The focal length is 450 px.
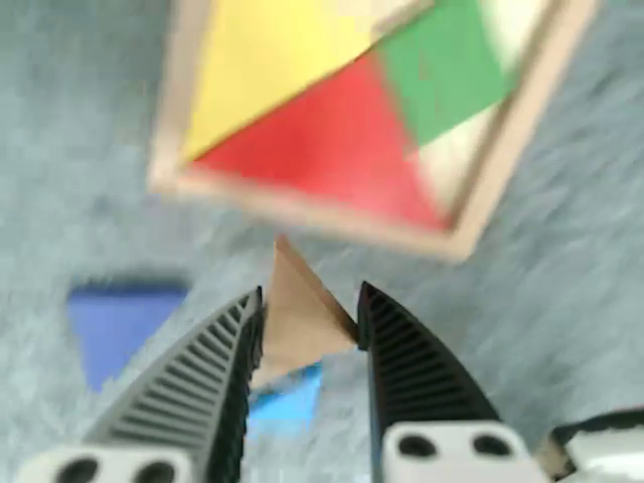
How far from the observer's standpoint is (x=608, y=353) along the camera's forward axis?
0.221 m

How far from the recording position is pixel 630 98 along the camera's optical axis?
16.3 cm

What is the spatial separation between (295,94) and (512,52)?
7.3 cm

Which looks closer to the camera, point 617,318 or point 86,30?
point 86,30

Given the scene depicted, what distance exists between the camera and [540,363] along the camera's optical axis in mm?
220

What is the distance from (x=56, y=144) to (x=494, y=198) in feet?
0.532

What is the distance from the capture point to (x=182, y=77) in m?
0.151

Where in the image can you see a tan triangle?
[299,322]

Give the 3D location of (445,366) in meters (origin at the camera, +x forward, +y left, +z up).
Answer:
(0.095, -0.026, -0.026)

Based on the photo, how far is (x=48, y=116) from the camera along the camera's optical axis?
6.15 inches

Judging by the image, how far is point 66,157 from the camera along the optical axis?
163 mm

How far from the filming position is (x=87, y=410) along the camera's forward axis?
217mm

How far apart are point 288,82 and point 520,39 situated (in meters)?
0.078

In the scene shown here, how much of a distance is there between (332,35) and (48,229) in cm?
12.7

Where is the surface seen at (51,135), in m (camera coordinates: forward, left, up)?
(0.159, 0.094, 0.038)

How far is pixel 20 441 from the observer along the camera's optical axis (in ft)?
0.736

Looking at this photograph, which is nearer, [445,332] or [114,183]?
[114,183]

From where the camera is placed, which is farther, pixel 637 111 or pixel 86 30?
pixel 637 111
